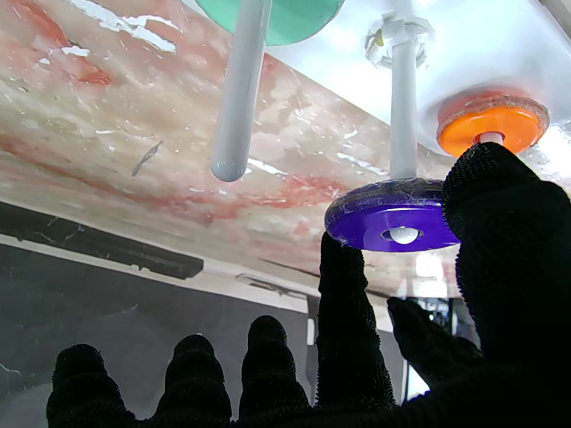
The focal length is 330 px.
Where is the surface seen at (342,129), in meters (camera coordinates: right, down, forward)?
(0.040, -0.060, 0.232)

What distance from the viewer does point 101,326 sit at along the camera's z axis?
46.4cm

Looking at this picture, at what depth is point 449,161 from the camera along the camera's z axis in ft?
0.85

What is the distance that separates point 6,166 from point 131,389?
348 mm

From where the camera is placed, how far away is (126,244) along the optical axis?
0.53 metres

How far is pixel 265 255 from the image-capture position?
0.68 metres

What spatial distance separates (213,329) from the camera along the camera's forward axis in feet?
1.92

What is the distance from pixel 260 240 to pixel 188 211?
0.15 metres

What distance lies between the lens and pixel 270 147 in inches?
10.43

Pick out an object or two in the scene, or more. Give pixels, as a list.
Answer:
- purple ring (392, 216)

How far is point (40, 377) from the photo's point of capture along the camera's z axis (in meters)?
0.40

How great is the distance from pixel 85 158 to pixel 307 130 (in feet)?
0.77

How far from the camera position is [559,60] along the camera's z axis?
0.15 m

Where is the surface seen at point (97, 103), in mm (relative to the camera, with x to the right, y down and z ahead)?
(-138, -81, 232)

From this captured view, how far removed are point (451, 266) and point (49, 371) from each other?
0.63 meters

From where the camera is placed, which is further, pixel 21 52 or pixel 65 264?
pixel 65 264

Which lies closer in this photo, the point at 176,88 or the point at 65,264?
the point at 176,88

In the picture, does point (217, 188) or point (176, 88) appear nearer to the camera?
point (176, 88)
